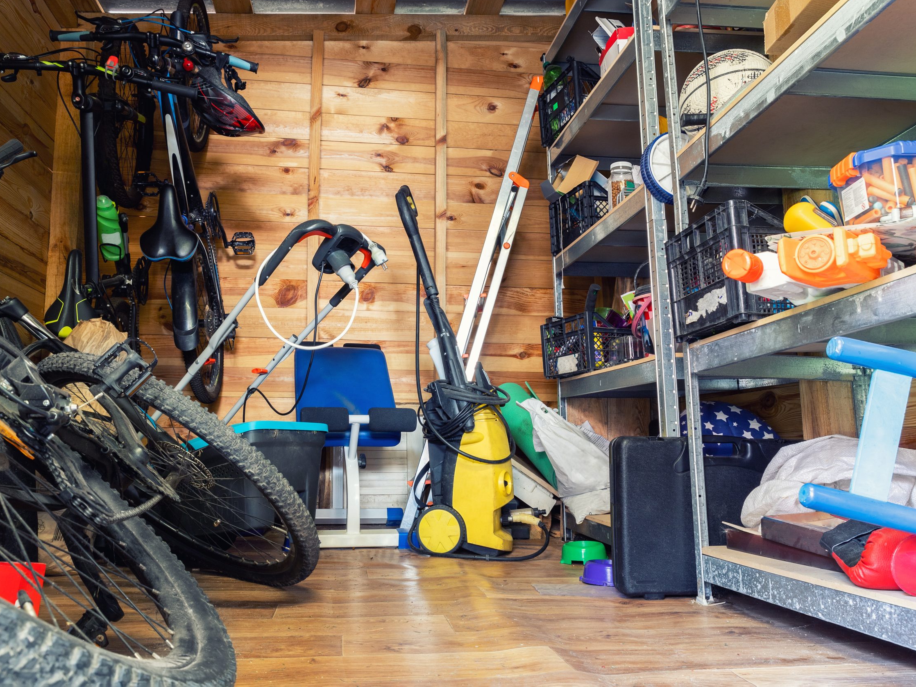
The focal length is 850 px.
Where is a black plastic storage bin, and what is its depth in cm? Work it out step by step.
Pixel: (706, 275)
Edges: (694, 339), (741, 200)
Apparent span = √((741 - 694)² + (339 - 200)²) = 147 px
Real span ≈ 37.7 cm
Distance = focal length × real span / apparent span = 850 × 37.7 / 147 = 218.0 cm
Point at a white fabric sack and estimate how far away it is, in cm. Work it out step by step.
Pixel: (572, 461)
Edges: (533, 397), (604, 513)
Apparent span = √((604 - 533)² + (513 - 397)²) = 136 px
Real span ≈ 47.6 cm
Distance = focal length × real span / apparent span = 850 × 47.6 / 136 = 297.5 cm
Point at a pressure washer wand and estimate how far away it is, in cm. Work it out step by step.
Pixel: (431, 292)
Edges: (401, 187), (460, 386)
Apparent span = √((460 - 401)² + (386 - 187)²) = 208 px
Real span ≈ 74.7 cm
Distance = focal length × real span / apparent span = 850 × 74.7 / 208 = 305.3 cm
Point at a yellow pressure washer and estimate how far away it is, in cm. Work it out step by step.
Pixel: (461, 440)
Edges: (404, 186), (483, 557)
Apparent span = √((483 - 404)² + (557 - 186)²) = 379 px
Real span ≈ 126.4 cm
Distance = focal length × real span / apparent span = 850 × 126.4 / 379 = 283.5 cm
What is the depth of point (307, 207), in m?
3.857
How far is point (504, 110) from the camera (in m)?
4.067
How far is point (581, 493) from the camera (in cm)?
301.3
